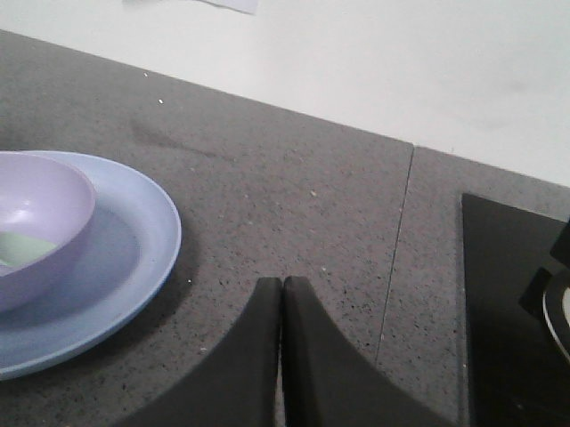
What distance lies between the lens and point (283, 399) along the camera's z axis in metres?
0.106

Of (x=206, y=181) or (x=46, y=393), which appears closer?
(x=46, y=393)

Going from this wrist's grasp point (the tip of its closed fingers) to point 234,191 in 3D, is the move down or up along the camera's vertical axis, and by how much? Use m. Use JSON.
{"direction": "up", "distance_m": 0.038}

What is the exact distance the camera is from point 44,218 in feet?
1.091

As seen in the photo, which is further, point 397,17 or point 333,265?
point 397,17

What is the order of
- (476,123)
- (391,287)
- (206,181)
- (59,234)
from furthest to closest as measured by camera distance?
1. (476,123)
2. (206,181)
3. (391,287)
4. (59,234)

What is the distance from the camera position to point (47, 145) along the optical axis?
1.503ft

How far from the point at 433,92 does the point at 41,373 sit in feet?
1.650

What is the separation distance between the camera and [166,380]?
0.267m

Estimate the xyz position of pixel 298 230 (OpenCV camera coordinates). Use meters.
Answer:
(0.014, 0.029, 0.407)

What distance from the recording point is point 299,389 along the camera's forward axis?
0.071m

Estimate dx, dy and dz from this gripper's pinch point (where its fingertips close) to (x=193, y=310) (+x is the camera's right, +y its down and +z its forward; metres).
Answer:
(-0.064, 0.049, 0.193)

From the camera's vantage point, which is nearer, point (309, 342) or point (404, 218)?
point (309, 342)

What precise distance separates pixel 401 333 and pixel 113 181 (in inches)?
10.56

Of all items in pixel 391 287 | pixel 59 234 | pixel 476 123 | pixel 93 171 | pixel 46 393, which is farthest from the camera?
pixel 476 123

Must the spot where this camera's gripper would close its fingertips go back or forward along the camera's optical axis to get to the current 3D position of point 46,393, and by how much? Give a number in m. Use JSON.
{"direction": "forward", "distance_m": 0.128}

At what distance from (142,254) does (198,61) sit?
0.386m

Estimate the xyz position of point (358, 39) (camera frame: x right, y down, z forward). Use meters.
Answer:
(0.093, -0.200, 0.552)

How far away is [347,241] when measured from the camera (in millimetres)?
406

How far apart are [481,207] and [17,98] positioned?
1.812ft

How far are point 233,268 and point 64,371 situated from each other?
0.448ft

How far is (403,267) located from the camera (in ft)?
1.272

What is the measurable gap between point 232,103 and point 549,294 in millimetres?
439

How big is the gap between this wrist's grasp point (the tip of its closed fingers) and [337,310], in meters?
0.226

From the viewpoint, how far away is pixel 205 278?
1.117 feet

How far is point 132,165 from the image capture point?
0.453 meters

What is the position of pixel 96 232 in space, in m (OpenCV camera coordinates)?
(-0.148, 0.026, 0.351)
